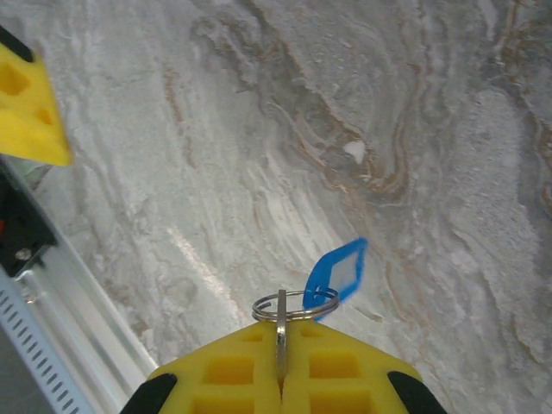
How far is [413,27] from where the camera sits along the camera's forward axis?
1.013ft

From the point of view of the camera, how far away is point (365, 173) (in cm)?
30.8

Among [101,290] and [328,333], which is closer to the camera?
[328,333]

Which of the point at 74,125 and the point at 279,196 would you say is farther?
the point at 74,125

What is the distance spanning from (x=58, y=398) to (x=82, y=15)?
0.442m

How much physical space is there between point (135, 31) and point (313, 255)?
12.59 inches

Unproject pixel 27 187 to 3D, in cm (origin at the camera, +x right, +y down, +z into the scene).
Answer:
(-29.9, -2.4, 39.8)

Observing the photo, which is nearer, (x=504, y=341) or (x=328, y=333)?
(x=328, y=333)

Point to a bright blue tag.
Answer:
(339, 272)

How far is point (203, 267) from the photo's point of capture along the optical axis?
338 millimetres

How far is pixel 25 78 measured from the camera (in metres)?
0.121

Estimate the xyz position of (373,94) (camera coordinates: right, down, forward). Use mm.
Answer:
(89, -105, 312)

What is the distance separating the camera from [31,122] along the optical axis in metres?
0.116

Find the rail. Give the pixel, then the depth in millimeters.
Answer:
[78,320], 367 millimeters

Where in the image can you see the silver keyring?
(294,304)

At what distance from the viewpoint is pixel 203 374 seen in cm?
6.5

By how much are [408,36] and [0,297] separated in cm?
52.8

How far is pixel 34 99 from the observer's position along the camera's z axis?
121 millimetres

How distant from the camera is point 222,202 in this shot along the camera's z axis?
13.33 inches

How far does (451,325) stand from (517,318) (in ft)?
0.164
